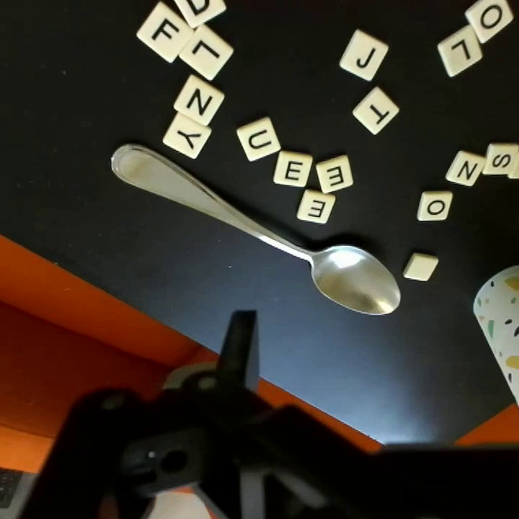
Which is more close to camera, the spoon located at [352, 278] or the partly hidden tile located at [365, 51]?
The closer one is the partly hidden tile.
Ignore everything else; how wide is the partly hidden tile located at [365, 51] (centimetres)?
1.9 centimetres wide.
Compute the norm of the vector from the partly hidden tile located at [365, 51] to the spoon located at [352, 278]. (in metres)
Best guess: 0.145 metres.
